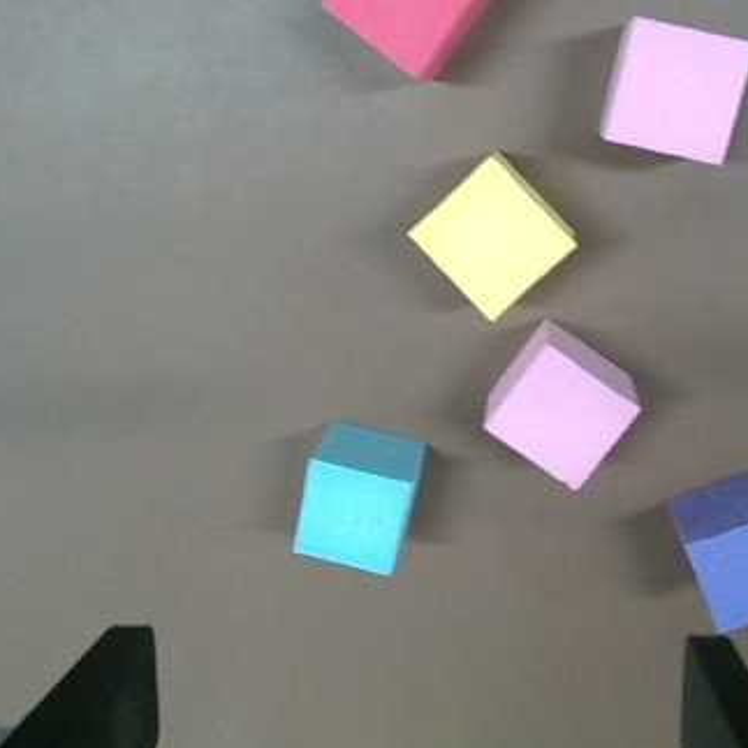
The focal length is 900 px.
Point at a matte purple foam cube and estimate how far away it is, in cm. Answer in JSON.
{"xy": [679, 82], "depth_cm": 43.4}
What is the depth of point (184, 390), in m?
0.562
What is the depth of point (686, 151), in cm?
44.3
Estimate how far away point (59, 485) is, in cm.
58.5
